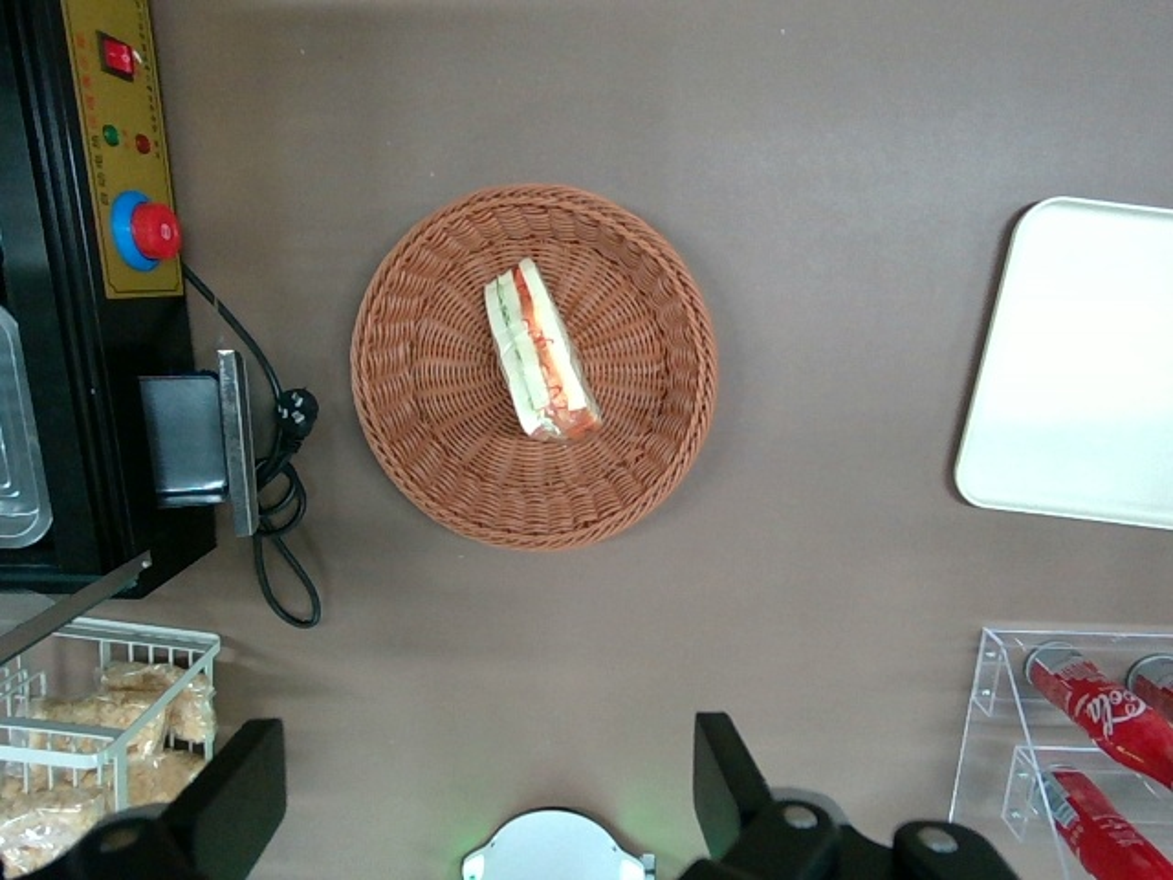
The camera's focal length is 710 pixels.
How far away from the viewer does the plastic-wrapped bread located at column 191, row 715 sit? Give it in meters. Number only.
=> 0.658
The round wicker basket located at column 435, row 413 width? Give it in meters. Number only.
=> 0.291
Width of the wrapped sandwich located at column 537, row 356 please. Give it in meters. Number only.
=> 0.054
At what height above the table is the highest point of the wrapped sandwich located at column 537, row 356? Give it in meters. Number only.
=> 0.131
